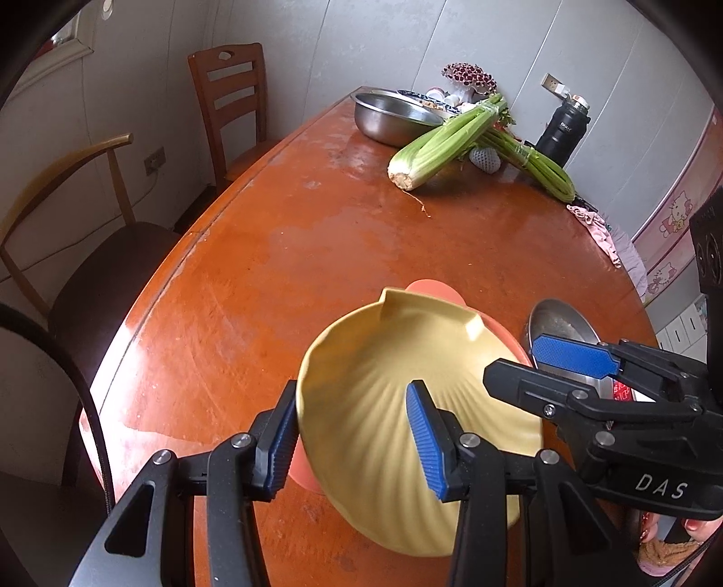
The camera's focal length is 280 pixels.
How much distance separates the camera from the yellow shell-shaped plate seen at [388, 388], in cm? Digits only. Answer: 13.2
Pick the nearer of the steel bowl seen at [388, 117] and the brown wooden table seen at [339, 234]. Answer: brown wooden table
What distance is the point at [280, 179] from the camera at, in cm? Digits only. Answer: 26.8
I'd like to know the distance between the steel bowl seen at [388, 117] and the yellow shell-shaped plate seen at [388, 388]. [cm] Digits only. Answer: 38.0
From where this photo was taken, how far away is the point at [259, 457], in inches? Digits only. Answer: 2.8
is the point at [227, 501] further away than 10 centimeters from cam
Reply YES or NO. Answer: NO
